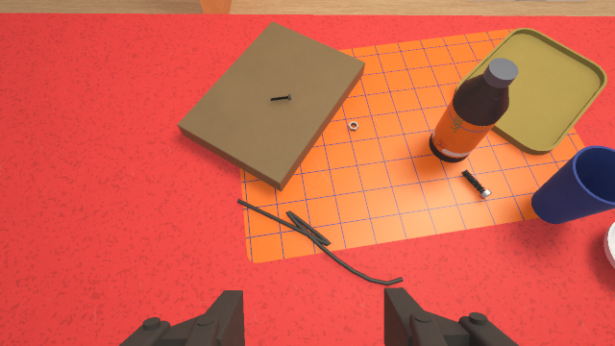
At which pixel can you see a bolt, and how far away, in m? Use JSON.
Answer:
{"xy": [281, 98], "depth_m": 0.502}

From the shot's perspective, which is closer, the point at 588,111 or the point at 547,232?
the point at 547,232

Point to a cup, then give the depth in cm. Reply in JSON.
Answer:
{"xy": [571, 193], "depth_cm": 38.7}

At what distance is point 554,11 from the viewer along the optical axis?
1.670 m

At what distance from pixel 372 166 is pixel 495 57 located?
29.6 cm

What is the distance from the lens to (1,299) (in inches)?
16.45

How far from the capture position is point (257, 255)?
1.438ft

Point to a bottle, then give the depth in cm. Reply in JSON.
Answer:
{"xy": [473, 111], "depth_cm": 39.5}

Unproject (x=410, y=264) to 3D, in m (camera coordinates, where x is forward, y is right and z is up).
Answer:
(0.432, 0.128, -0.114)

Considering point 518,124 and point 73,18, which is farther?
point 73,18

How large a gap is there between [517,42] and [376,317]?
0.509 meters

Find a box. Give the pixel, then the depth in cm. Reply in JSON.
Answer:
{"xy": [266, 123], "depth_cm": 48.9}

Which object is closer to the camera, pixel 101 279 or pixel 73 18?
pixel 101 279

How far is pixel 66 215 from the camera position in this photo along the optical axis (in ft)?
1.519

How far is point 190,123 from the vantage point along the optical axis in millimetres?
490

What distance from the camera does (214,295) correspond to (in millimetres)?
418

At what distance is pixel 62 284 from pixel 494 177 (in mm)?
576

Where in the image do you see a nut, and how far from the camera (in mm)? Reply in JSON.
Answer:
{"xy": [355, 124], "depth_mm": 518}

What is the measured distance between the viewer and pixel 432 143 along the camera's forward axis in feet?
1.613

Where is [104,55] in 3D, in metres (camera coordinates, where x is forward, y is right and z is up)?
(0.586, -0.343, 0.198)

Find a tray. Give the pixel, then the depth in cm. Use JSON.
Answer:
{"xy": [542, 89], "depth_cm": 54.4}

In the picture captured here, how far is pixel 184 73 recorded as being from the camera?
56.8 cm

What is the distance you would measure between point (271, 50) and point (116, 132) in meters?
0.265
